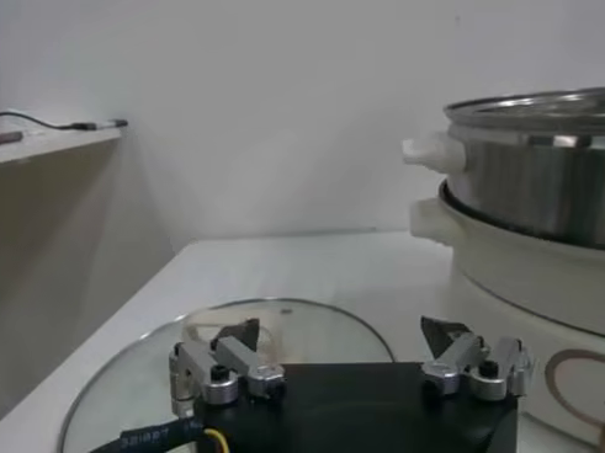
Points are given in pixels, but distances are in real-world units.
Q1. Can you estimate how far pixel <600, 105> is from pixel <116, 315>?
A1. 23.3 inches

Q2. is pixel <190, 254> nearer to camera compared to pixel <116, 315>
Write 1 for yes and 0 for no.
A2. 0

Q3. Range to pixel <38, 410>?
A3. 14.1 inches

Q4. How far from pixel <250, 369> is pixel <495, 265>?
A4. 7.9 inches

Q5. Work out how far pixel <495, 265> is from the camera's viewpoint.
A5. 11.1 inches

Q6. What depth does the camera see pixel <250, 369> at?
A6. 6.4 inches

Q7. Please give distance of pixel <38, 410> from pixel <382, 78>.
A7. 23.1 inches

